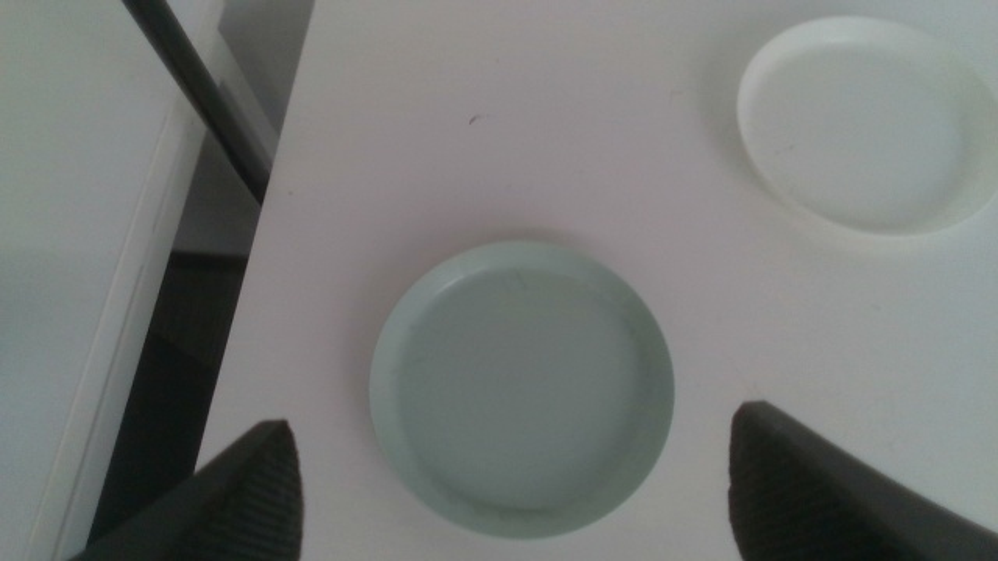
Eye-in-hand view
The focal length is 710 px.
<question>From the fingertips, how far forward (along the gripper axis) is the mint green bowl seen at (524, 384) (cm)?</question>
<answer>about 29.3 cm</answer>
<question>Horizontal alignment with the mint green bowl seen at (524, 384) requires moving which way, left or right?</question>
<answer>right</answer>
